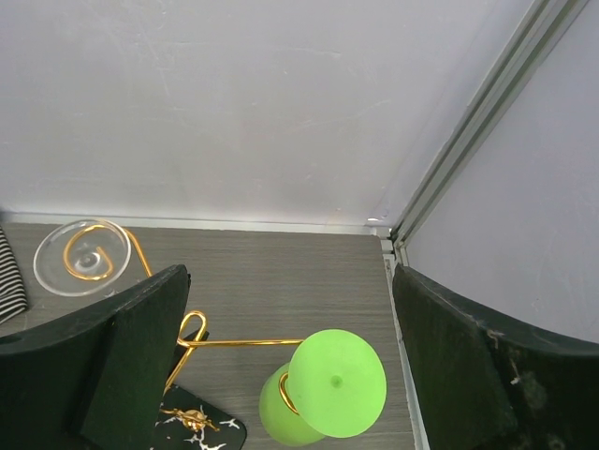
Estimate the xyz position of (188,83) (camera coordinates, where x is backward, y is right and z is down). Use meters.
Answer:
(-0.434, -0.125, -0.172)

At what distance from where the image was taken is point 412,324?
12.5 centimetres

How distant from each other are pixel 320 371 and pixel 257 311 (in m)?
0.317

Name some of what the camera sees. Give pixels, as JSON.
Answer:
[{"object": "clear glass", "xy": [82, 256]}]

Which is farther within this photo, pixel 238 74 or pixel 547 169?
pixel 238 74

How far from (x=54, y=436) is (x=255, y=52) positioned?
0.405m

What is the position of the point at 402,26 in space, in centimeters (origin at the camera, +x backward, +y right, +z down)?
(-38.1, 11.3, -21.1)

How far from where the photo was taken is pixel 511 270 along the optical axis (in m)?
0.424

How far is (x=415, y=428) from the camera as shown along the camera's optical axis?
1.682ft

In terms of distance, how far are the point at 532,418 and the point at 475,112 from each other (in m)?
0.471

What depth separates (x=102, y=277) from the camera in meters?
0.286

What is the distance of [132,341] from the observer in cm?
9.8

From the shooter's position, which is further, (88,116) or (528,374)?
(88,116)

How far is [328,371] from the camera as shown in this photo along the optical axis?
0.272 metres

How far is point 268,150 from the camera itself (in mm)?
530

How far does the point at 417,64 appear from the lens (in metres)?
0.417

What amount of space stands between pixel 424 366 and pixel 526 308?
36.0 cm

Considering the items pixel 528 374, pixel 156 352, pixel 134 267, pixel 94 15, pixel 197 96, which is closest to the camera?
pixel 528 374
